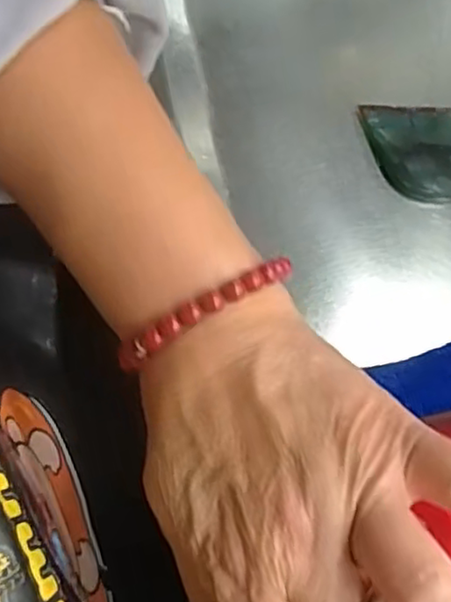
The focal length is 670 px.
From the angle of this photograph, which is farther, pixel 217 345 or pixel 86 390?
pixel 86 390

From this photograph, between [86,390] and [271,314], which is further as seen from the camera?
[86,390]

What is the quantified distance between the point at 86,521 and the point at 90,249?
6.67 inches

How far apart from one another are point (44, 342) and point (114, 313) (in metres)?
0.271

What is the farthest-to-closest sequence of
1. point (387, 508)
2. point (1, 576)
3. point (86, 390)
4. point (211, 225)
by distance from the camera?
point (86, 390)
point (211, 225)
point (1, 576)
point (387, 508)

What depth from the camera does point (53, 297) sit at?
48.8cm

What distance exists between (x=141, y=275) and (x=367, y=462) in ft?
0.301

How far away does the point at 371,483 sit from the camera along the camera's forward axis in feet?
0.593

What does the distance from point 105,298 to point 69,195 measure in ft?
0.117

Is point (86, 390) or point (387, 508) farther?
point (86, 390)

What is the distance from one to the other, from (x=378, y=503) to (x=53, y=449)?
195 millimetres

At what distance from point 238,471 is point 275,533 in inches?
0.85

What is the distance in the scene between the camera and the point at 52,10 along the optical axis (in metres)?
0.213

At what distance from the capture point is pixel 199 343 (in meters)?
0.213

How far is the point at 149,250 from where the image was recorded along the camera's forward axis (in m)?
0.218

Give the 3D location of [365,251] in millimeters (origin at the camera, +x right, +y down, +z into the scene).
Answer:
(76, -26, 358)

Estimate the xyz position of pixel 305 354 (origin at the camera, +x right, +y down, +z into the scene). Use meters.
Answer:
(0.026, 0.018, 0.215)

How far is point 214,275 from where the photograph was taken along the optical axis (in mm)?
216

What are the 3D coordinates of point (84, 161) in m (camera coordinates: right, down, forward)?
(-0.045, -0.044, 0.218)

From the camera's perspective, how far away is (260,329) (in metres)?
0.217

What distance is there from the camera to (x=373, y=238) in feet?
1.185

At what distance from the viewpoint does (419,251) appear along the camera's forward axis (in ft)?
1.190

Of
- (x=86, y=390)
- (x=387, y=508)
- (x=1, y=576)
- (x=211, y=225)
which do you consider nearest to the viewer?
(x=387, y=508)
